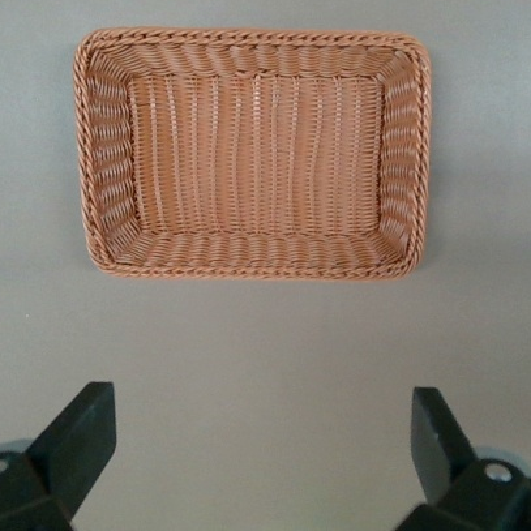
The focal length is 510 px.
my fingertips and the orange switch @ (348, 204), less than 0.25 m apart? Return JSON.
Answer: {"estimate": null}
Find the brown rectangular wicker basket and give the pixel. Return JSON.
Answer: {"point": [253, 42]}
